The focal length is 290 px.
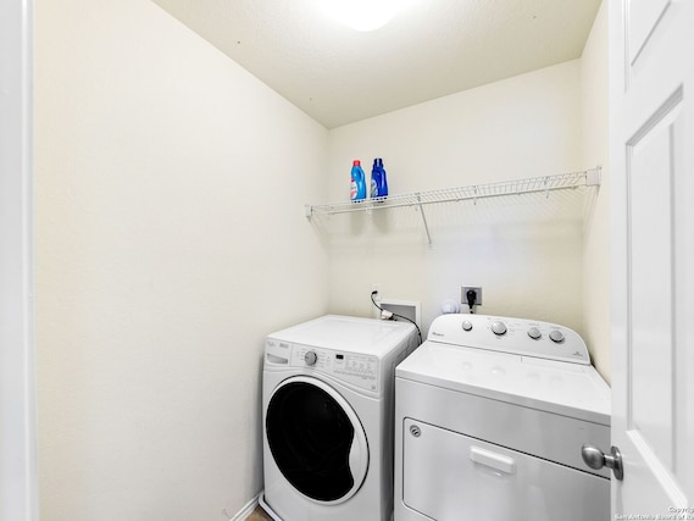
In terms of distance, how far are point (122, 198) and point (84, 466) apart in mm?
925

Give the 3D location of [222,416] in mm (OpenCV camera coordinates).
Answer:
(-623, 772, 1390)

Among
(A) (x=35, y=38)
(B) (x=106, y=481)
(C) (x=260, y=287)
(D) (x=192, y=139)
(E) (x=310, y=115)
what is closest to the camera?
(A) (x=35, y=38)

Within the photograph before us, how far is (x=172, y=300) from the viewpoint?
1176 mm

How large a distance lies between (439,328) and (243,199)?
131 centimetres

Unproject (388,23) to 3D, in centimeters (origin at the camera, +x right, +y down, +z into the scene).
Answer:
(18, -105, 130)

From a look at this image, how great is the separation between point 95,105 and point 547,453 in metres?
1.91

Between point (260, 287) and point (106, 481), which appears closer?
point (106, 481)

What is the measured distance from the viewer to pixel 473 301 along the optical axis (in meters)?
1.78

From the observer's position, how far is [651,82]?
1.91 feet

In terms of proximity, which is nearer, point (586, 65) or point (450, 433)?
point (450, 433)

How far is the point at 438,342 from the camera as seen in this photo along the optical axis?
1659 mm

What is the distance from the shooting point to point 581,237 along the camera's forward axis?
1.58 metres

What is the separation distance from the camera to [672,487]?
1.69 feet

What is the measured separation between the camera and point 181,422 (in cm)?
120

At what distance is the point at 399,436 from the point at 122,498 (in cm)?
107

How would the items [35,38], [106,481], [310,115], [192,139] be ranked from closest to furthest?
[35,38], [106,481], [192,139], [310,115]

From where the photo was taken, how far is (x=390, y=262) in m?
2.07

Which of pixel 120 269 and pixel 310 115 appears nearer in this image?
pixel 120 269

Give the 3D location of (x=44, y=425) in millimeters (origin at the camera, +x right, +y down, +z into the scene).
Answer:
(-918, 498, 813)

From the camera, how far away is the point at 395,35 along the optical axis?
1.37 m

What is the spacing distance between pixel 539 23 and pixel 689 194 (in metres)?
1.32

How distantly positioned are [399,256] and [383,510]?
4.50 ft
